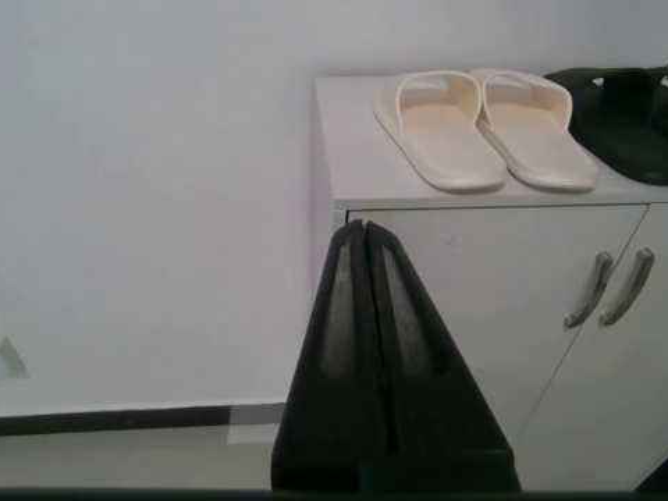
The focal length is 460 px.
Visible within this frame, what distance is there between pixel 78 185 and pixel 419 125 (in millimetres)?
510

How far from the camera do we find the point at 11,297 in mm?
766

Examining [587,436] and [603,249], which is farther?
[587,436]

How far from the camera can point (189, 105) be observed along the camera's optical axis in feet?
2.014

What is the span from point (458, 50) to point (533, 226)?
0.332 meters

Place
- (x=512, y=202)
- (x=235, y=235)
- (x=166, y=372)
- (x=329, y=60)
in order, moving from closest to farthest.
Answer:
(x=512, y=202) → (x=329, y=60) → (x=235, y=235) → (x=166, y=372)

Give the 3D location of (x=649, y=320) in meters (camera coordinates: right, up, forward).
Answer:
(0.362, -0.081, 0.520)

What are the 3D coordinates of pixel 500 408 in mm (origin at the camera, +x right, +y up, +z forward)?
(223, -213, 607)

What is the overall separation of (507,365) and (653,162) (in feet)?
0.873

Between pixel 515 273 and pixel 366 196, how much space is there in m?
0.182

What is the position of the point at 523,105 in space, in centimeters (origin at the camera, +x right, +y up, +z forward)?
(20.2, 15.5, 48.6)

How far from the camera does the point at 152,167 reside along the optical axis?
659 millimetres

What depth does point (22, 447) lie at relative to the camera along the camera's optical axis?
0.975 metres

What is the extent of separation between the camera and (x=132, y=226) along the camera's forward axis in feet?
2.331

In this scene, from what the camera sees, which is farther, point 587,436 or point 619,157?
point 587,436

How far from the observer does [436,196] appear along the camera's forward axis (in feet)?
1.230

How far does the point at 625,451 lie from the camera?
744 mm

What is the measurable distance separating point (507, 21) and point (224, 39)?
376 millimetres

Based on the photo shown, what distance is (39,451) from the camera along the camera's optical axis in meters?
0.974

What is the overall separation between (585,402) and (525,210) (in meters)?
0.377

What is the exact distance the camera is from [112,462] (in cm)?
97.3

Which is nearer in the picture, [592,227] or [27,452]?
[592,227]

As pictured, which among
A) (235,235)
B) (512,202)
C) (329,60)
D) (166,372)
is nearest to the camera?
(512,202)
